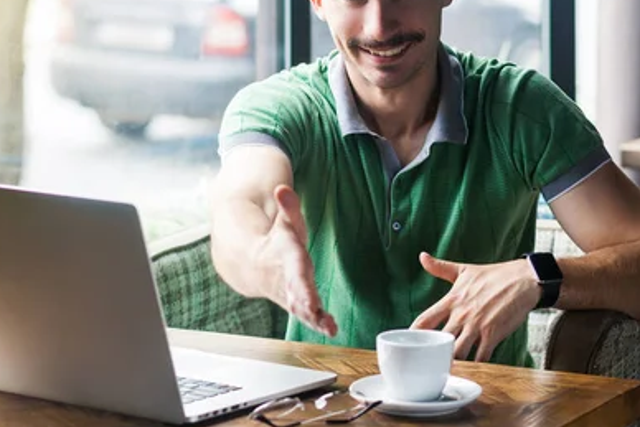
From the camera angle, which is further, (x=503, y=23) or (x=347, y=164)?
(x=503, y=23)

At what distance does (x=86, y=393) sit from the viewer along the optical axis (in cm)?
163

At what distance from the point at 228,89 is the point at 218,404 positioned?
5.30ft

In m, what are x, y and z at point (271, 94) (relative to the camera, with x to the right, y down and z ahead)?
(-0.08, -0.19, 2.39)

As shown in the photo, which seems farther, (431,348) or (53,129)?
(53,129)

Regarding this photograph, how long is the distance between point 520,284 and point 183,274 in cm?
60

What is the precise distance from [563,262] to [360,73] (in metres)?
0.48

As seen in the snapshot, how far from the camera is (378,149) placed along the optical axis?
2371 mm

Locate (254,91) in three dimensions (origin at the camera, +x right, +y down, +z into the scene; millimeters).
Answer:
(-103, -193, 2394)

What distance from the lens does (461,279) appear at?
198 cm

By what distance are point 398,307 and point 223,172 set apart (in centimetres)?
34

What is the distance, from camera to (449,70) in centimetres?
242

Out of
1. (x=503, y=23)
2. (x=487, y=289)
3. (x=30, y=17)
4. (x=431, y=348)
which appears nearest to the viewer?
(x=431, y=348)

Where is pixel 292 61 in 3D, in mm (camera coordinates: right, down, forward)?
(-59, -330, 3286)

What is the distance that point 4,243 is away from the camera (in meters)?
1.61

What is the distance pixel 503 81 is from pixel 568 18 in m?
2.09

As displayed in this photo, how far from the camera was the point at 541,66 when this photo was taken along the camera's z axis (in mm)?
4465

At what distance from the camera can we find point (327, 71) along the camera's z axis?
248cm

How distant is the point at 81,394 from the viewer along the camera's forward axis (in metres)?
1.64

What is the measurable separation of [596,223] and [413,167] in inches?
11.4

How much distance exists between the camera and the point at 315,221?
238cm

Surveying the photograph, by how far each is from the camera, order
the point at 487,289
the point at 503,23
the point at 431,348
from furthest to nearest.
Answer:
the point at 503,23 → the point at 487,289 → the point at 431,348

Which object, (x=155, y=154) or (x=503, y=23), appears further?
(x=503, y=23)
